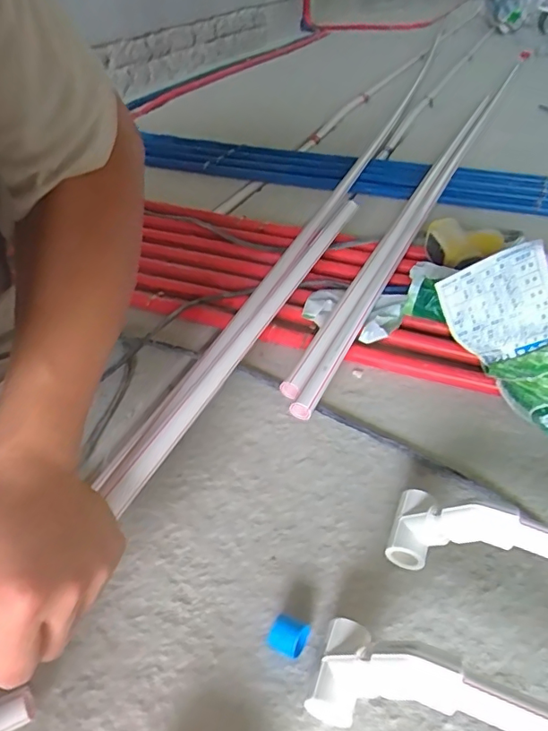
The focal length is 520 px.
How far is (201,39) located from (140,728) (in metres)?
2.107

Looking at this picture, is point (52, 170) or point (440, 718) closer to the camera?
point (52, 170)

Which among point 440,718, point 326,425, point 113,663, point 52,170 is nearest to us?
point 52,170

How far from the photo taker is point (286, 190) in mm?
996

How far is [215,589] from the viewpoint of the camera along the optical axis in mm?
391

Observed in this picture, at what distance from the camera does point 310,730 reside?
1.047 feet

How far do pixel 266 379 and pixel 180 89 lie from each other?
155.8 centimetres

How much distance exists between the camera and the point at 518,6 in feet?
7.412

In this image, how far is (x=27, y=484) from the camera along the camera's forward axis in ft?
0.972

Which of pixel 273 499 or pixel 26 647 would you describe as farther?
pixel 273 499

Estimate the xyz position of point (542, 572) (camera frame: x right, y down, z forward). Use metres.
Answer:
(0.202, 0.156, 0.390)

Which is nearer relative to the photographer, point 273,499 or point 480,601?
point 480,601

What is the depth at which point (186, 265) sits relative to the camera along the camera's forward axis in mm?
741

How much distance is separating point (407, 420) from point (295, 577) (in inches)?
7.93

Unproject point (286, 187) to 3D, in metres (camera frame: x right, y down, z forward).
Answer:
(0.025, -0.343, 0.996)

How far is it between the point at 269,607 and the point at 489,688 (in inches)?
6.16

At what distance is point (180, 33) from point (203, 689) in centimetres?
209.3

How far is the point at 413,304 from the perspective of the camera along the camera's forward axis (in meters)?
0.559

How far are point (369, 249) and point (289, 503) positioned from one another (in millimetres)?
438

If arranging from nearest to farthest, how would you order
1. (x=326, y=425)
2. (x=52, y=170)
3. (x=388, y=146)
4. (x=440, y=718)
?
(x=52, y=170) → (x=440, y=718) → (x=326, y=425) → (x=388, y=146)

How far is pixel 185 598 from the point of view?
15.20 inches

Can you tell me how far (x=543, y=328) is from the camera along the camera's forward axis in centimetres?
42.0

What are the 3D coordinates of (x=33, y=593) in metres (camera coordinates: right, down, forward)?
(-0.120, 0.114, 0.258)
